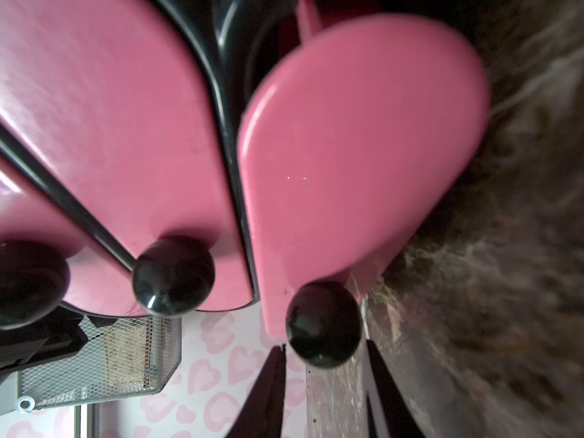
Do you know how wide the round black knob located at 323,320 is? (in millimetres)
approx. 28 millimetres

